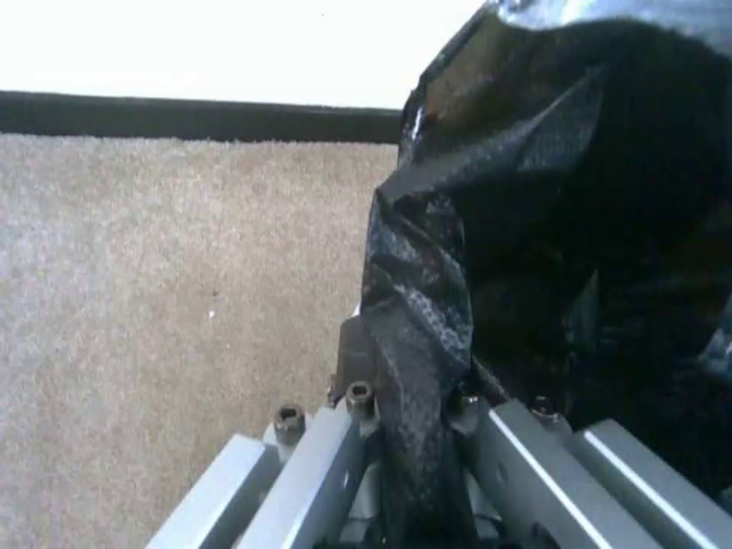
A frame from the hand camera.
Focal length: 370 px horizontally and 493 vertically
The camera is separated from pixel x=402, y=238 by five inches.
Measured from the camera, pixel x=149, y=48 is eighteen inches away.
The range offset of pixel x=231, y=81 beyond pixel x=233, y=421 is three inches.
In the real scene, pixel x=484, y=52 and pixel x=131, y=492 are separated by eighteen inches, point to point.
